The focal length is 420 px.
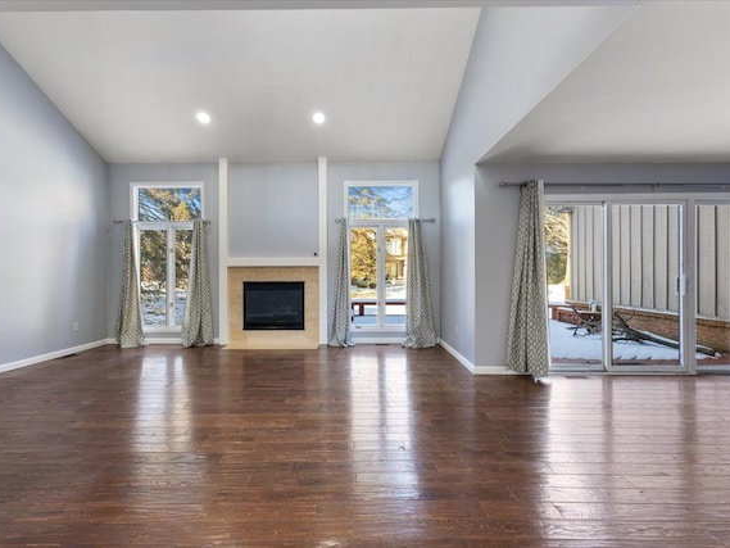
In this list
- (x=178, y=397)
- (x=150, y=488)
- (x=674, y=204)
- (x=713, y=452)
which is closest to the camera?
(x=150, y=488)

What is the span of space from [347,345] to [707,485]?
4.91 metres

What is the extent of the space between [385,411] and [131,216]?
585 centimetres

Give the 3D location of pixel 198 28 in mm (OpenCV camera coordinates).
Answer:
(-2038, -2988, 5050)

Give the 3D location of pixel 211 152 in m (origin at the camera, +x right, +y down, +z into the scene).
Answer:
(-2.54, -2.01, 6.82)

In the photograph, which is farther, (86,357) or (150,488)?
(86,357)

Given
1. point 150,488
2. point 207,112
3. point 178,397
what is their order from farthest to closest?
point 207,112 > point 178,397 > point 150,488

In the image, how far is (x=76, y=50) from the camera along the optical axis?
523 centimetres

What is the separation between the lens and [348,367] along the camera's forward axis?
5317 millimetres

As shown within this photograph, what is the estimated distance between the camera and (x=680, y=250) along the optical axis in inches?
203

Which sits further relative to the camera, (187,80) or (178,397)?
(187,80)

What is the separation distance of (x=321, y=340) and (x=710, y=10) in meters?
5.95

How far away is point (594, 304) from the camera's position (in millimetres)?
5348

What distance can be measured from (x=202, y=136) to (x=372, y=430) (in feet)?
17.7

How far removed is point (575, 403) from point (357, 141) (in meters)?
4.75

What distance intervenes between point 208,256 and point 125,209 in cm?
168

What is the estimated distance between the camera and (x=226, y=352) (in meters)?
6.42

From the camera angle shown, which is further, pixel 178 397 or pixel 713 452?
pixel 178 397

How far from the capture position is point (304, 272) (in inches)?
273

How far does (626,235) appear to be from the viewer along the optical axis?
532 cm

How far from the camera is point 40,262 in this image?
563cm

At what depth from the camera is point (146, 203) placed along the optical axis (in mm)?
7146

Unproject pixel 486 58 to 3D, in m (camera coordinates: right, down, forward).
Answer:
(1.33, -2.35, 4.60)
